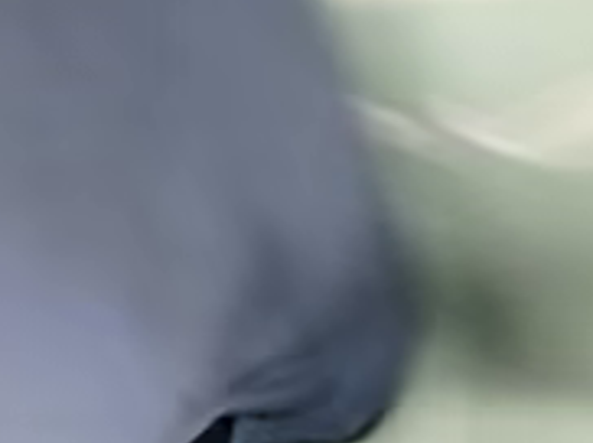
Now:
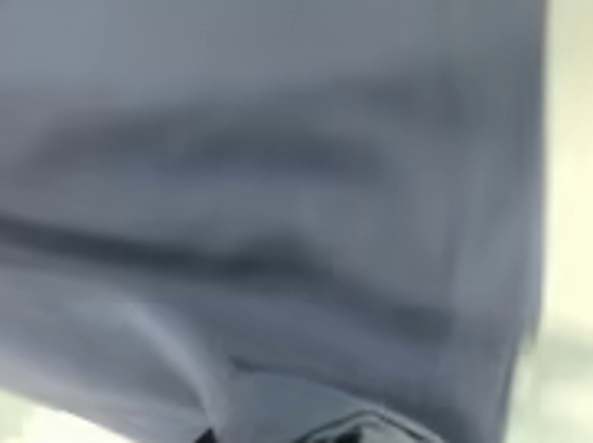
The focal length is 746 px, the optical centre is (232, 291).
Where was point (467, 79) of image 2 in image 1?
out of view
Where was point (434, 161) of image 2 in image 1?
out of view
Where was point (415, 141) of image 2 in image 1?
out of view
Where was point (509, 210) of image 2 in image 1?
out of view
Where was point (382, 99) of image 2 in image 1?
out of view
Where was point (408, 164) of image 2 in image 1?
out of view
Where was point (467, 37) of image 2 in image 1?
out of view
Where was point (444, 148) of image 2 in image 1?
out of view
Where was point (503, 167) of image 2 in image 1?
out of view
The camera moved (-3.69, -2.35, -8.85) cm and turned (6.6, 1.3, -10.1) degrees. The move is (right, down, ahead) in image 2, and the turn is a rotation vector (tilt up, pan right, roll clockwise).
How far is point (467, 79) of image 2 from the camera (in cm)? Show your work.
In image 1: out of view, so can't triangulate
Estimated depth ≈ 19.5 cm
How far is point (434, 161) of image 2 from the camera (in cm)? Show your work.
In image 1: out of view, so can't triangulate
Estimated depth ≈ 21.0 cm
